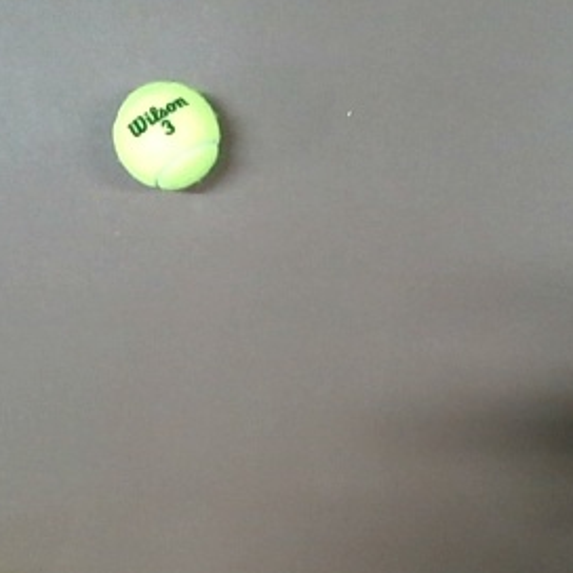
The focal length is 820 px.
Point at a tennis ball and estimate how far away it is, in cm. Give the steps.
Location: (167, 135)
Opposite edges: (112, 135), (220, 135)
Size in the image = 220 - 112 = 108 px
Actual size ~ 6.9 cm
Depth = focal length * actual size / size in the image = 820 * 6.9 / 108 = 52.4 cm
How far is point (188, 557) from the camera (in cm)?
64.8
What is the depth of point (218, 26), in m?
0.554
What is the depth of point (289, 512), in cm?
63.7
